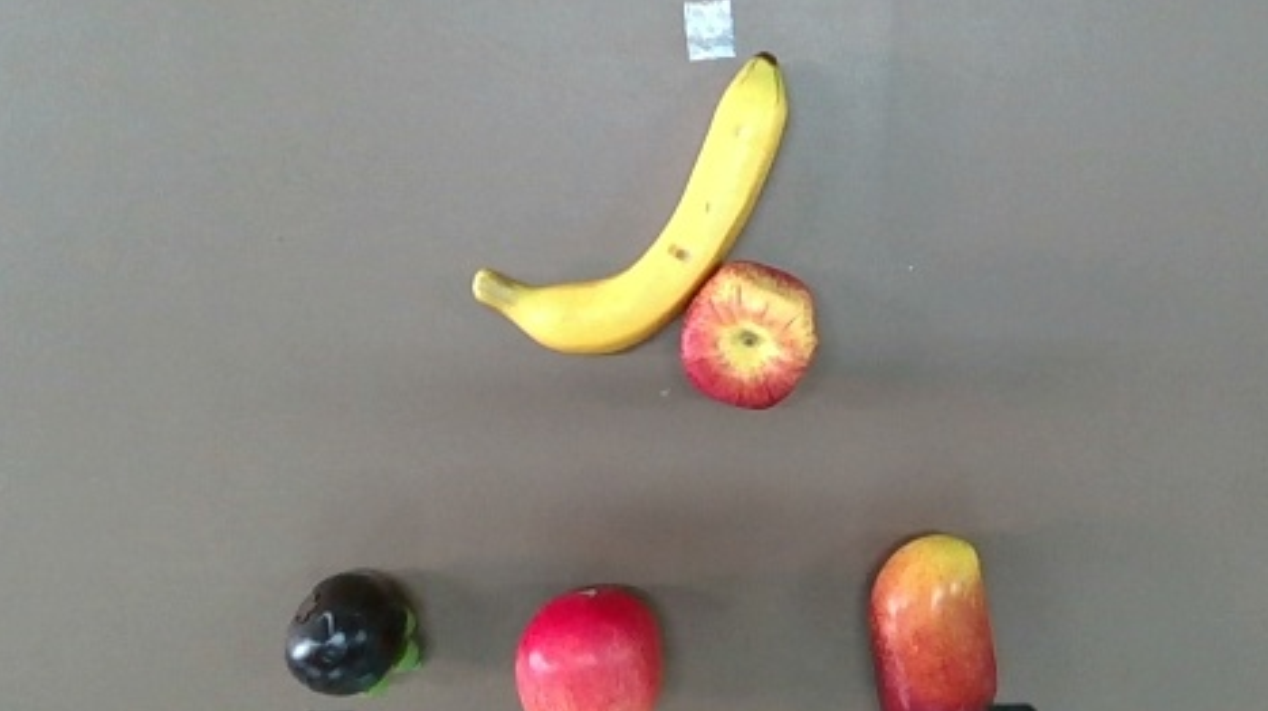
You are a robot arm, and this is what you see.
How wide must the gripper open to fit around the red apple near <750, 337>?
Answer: Just about 6.2 cm.
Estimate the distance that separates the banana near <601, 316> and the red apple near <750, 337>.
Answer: Around 8.0 cm, point to point.
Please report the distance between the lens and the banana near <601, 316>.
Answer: Estimated at 52.6 cm.
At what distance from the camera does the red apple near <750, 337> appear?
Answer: 49.8 cm from the camera.
